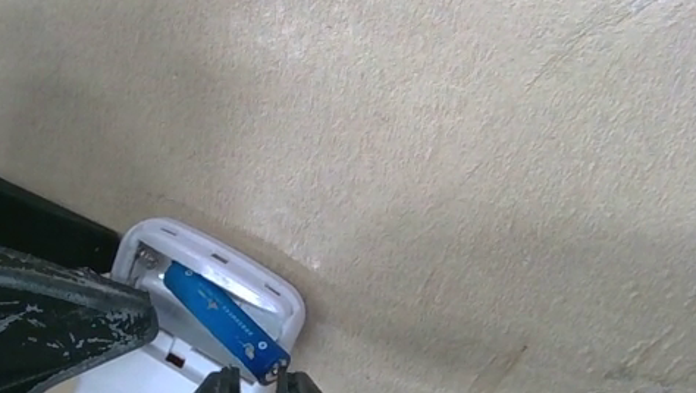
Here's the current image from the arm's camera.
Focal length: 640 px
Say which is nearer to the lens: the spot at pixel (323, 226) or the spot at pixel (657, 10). The spot at pixel (657, 10)
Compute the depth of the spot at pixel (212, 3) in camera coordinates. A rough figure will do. 164 mm
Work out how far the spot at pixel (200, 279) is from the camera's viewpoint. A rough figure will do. 164 mm
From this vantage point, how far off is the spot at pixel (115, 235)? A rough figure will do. 176 mm
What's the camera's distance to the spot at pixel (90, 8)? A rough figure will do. 173 mm
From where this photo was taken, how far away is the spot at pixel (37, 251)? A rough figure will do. 161 mm
